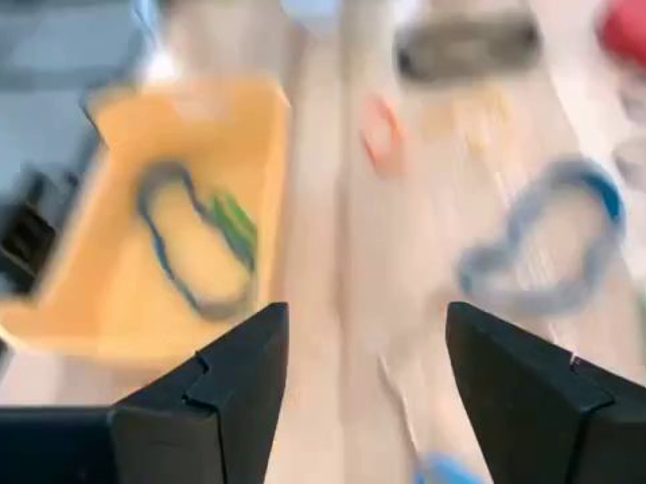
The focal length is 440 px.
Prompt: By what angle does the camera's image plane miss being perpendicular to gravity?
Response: Approximately 34°

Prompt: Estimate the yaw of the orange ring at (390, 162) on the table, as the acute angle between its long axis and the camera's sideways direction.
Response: Approximately 82°

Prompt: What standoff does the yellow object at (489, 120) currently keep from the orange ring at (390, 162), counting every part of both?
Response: Approximately 1.9in

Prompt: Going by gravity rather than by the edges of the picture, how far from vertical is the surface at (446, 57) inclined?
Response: Approximately 89°

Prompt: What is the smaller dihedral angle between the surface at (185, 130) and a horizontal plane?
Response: Approximately 82°

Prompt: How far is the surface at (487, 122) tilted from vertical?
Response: Approximately 90°

